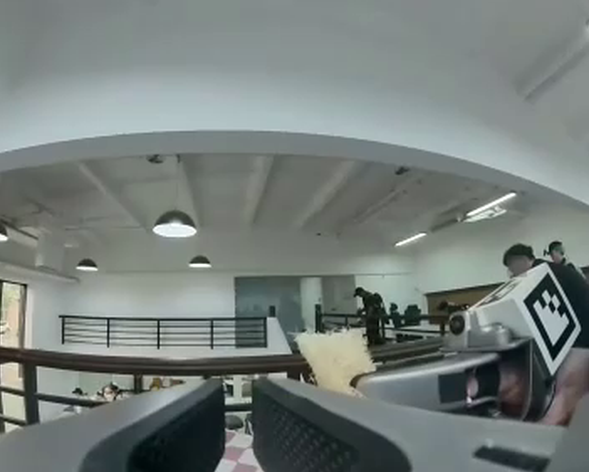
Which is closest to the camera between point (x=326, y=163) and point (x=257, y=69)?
Point (x=257, y=69)
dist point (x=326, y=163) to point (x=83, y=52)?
3.47 m
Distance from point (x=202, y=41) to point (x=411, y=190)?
4.43 m
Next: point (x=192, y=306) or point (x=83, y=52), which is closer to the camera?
Point (x=83, y=52)
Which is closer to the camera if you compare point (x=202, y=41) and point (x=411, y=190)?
Point (x=202, y=41)
